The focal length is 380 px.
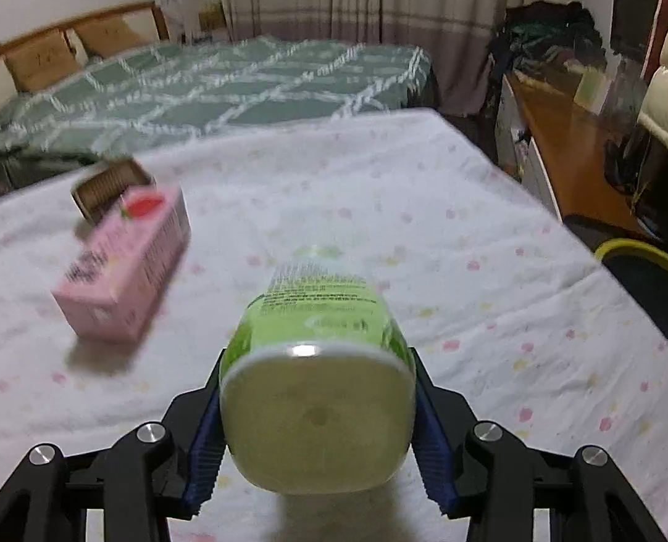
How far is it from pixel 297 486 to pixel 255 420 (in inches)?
0.88

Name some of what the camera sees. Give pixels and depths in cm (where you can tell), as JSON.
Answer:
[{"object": "green bottle", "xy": [317, 385], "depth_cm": 8.4}, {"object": "pink carton", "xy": [123, 274], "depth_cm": 19.7}, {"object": "small dark tin", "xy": [110, 185], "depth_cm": 30.6}, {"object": "bin", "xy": [650, 253]}, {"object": "table", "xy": [440, 207], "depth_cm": 32.2}]

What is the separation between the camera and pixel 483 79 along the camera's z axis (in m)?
2.519

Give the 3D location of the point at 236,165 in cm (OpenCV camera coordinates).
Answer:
(-9.6, -10.5, 35.8)

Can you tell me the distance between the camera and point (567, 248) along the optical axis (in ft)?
0.927

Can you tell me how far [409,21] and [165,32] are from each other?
77.52 inches

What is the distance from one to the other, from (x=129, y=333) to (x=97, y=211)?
0.160 m

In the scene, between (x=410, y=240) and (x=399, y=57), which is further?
(x=399, y=57)

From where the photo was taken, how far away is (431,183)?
353mm

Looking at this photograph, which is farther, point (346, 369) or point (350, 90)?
point (350, 90)

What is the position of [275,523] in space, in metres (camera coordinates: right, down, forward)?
(-0.024, 0.110, 0.136)

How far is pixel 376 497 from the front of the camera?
0.481 feet

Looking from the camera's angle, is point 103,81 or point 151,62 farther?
point 151,62

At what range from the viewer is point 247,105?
1.083m

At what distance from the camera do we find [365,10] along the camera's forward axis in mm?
2484

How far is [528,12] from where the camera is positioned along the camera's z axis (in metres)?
1.803

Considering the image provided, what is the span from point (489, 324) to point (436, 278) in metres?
0.050

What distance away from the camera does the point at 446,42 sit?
245.0 centimetres
